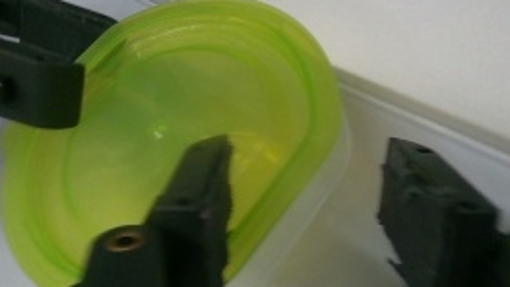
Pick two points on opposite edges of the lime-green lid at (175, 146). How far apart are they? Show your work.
Real size ≈ 9.1 cm
Opposite edges: (39, 283), (297, 25)
Size in the image = sqrt((297 - 39)^2 + (283 - 25)^2) = 365 px
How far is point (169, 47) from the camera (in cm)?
13.6
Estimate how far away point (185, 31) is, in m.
0.134
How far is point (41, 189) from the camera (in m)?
0.125
